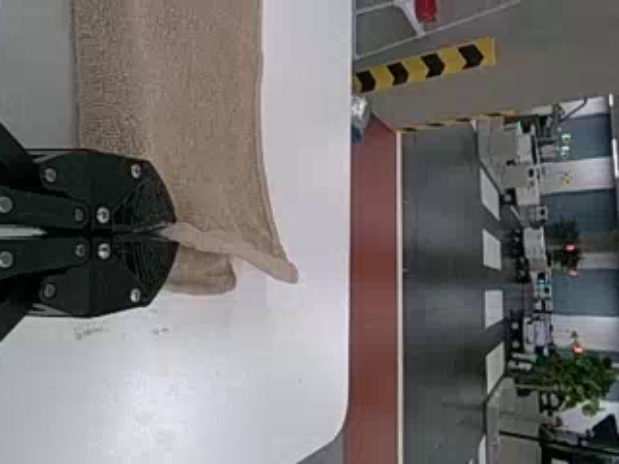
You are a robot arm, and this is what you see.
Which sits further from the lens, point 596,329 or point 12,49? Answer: point 596,329
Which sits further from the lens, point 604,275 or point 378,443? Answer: point 604,275
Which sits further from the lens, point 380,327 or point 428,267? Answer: point 428,267
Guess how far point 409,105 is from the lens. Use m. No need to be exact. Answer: 2.6
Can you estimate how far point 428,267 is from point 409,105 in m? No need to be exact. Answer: 1.8
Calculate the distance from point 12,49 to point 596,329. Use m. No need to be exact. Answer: 15.8
